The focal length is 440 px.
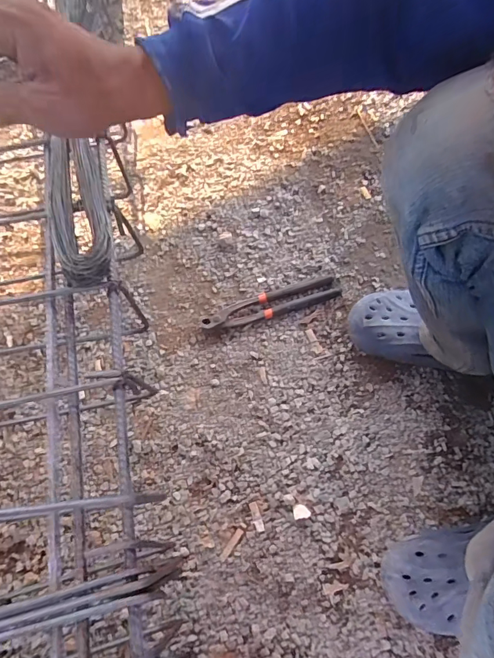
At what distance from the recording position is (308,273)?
0.715 meters

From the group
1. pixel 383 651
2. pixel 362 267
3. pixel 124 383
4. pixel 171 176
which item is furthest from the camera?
pixel 171 176

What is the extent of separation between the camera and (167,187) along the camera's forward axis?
31.37 inches

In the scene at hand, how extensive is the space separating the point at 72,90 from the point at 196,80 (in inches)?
3.52

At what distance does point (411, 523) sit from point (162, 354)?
16.50 inches

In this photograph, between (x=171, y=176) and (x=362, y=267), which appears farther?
(x=171, y=176)

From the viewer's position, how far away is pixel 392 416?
0.618 m

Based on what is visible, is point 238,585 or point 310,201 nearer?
point 238,585

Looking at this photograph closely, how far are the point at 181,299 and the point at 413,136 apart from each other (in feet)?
1.568

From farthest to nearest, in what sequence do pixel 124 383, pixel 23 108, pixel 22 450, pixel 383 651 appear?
pixel 22 450, pixel 383 651, pixel 124 383, pixel 23 108

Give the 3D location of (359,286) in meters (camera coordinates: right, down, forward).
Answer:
(0.180, -0.068, 0.699)

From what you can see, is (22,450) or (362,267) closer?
(22,450)

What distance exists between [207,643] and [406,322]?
1.582ft

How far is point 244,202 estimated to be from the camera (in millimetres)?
776

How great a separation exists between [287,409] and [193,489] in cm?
17.0

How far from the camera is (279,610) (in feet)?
1.778

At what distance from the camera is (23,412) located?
64.6cm

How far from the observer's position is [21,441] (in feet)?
2.076

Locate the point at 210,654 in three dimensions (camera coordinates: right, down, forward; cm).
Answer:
(-4.4, 39.3, 52.7)

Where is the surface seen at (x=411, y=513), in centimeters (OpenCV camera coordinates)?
(21.5, 24.1, 57.0)

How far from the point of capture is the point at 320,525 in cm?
57.3

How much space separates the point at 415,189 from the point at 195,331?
0.451 metres

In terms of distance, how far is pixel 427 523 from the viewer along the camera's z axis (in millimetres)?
563
